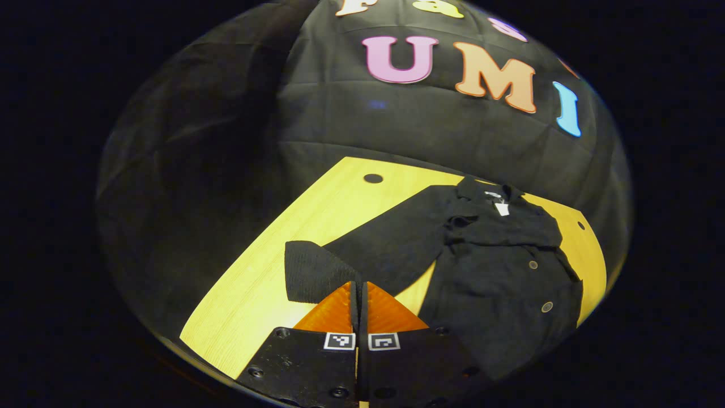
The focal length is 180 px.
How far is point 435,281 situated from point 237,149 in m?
0.717

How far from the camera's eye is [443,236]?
258 mm

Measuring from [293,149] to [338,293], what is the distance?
2.707 feet

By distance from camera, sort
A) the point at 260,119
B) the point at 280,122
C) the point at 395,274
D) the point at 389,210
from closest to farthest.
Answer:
the point at 395,274 < the point at 389,210 < the point at 260,119 < the point at 280,122

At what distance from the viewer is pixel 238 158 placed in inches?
20.87

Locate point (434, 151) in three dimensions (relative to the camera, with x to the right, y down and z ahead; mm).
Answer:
(280, -241, 623)

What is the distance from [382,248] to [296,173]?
74.9 centimetres

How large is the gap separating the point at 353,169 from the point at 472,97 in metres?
0.534

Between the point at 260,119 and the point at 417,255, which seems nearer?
the point at 417,255

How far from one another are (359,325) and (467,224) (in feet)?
0.883

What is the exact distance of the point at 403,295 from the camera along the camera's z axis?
181 millimetres

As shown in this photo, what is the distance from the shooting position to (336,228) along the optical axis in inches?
10.92

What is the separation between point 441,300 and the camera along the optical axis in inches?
6.57

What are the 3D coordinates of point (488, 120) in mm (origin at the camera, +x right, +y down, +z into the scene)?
(461, -355, 462)

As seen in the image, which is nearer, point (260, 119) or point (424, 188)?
point (424, 188)

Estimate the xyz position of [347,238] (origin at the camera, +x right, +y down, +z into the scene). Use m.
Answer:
(-0.021, 0.054, 0.256)

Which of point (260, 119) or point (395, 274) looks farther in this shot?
point (260, 119)

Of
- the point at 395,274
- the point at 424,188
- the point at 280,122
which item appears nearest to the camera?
the point at 395,274

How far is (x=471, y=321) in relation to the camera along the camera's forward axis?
0.442ft

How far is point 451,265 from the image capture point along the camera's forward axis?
0.676 feet

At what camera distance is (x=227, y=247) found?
542 millimetres

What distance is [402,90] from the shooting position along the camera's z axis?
53.4 centimetres

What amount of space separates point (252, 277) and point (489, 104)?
2.732ft
